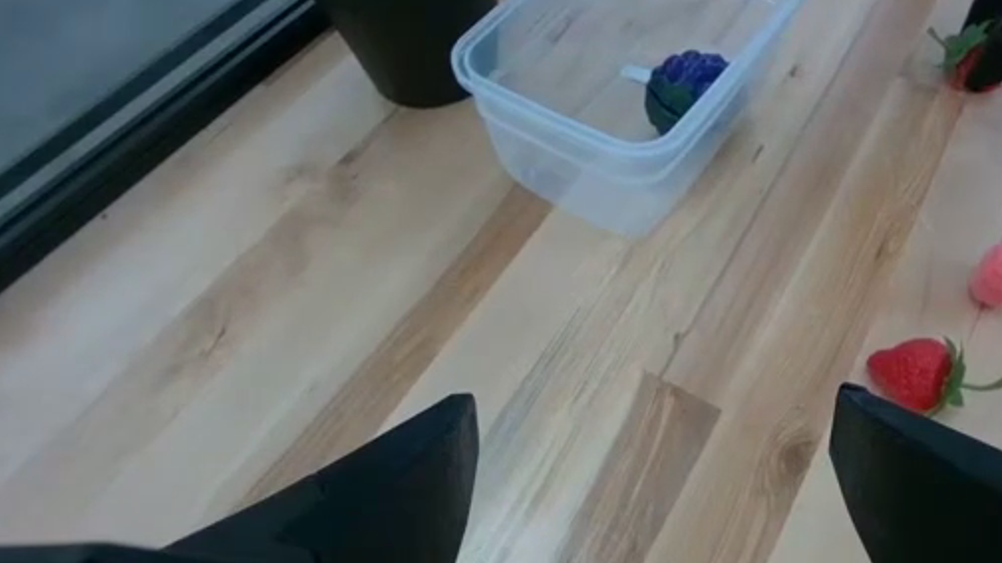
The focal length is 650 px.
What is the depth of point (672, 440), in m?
0.288
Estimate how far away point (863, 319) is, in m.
0.317
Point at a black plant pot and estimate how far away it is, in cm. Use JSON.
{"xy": [400, 14], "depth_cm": 33.2}
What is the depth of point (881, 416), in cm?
9.2
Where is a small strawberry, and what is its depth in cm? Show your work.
Position in the image: (917, 369)
Edges: (926, 339), (948, 405)
Size in pixels = √((948 - 926)² + (405 - 339)²) = 70 px
Actual size ≈ 2.9 cm
Depth = focal length × actual size / size in pixels = 650 × 2.9 / 70 = 26.9 cm
